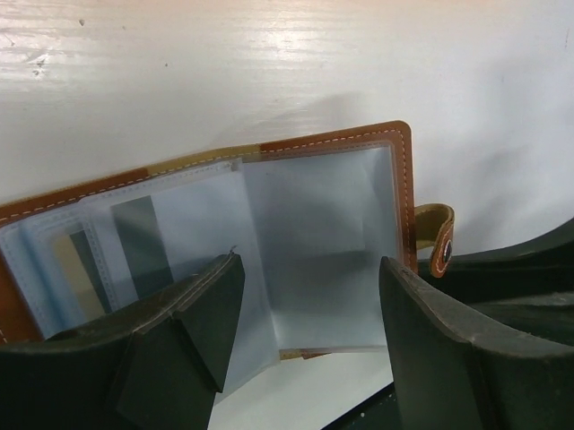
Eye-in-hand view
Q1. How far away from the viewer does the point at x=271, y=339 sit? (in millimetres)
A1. 173

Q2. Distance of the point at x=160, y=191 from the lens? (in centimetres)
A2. 13.6

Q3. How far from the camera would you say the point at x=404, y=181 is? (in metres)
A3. 0.151

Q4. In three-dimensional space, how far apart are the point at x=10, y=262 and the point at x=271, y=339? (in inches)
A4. 4.0

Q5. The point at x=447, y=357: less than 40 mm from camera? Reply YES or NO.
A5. NO.

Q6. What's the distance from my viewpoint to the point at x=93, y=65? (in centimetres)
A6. 12.6

